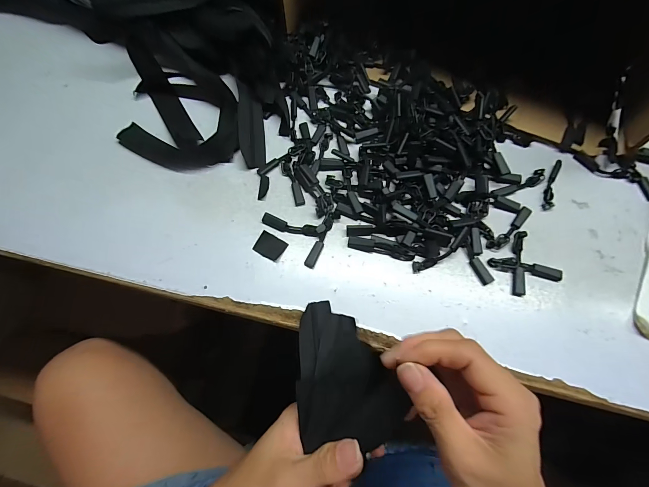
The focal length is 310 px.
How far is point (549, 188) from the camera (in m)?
0.290
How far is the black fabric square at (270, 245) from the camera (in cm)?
27.4
